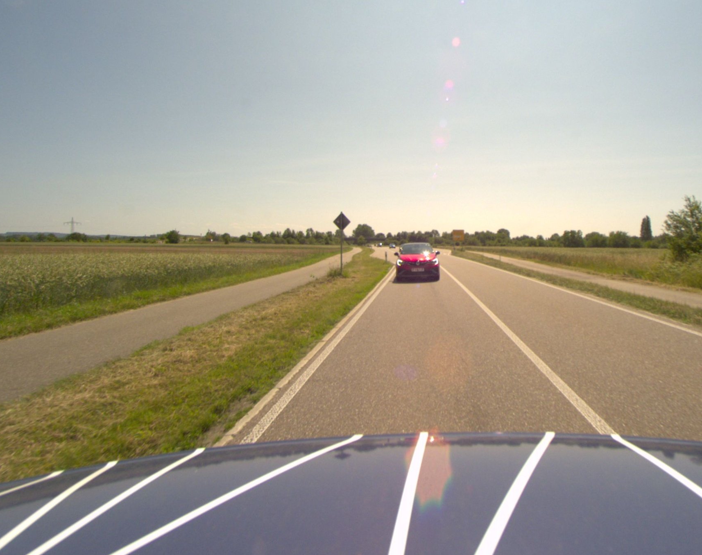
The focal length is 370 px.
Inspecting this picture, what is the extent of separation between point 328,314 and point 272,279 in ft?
37.1

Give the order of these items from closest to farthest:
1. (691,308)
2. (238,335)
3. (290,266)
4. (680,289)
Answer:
(238,335)
(691,308)
(680,289)
(290,266)

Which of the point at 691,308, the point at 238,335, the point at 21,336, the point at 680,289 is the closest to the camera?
the point at 238,335

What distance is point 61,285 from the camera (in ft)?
37.6

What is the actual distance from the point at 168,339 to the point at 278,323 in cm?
198

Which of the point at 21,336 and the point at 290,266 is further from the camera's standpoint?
the point at 290,266

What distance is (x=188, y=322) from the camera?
9.70 m

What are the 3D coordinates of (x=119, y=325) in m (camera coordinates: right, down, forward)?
(-5.00, 1.02, 9.71)

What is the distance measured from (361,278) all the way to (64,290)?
10.3m

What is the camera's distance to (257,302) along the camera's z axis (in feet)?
40.1

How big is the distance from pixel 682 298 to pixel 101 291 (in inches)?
759

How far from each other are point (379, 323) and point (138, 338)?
15.3 feet

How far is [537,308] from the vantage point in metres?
8.40

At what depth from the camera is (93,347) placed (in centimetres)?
778

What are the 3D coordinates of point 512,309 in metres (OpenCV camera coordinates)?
(3.95, 0.79, 8.54)

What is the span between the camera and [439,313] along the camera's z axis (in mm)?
8669

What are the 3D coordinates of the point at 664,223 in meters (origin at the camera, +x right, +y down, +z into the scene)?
(20.48, -3.38, 20.61)

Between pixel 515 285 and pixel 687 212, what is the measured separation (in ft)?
57.9

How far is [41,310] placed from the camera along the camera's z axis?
10.8m

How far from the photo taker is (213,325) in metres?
8.89

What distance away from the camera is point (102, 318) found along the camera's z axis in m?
10.3

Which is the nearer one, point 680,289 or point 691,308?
point 691,308

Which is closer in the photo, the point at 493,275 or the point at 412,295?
the point at 412,295
